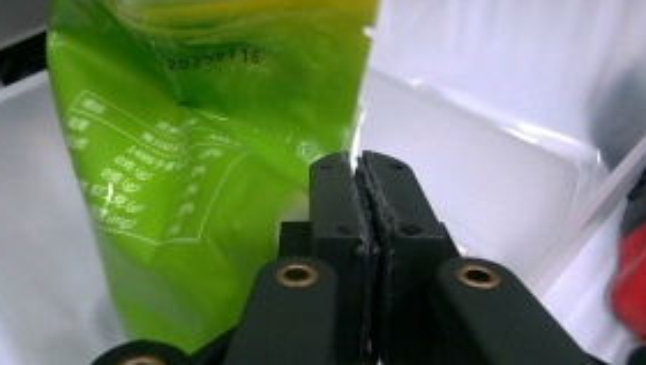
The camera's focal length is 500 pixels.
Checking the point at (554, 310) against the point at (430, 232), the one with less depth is the point at (430, 232).
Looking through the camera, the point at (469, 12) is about 24.9 centimetres away.
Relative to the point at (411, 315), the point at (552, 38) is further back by 14.4 centimetres.
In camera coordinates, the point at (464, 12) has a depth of 25.0 centimetres.
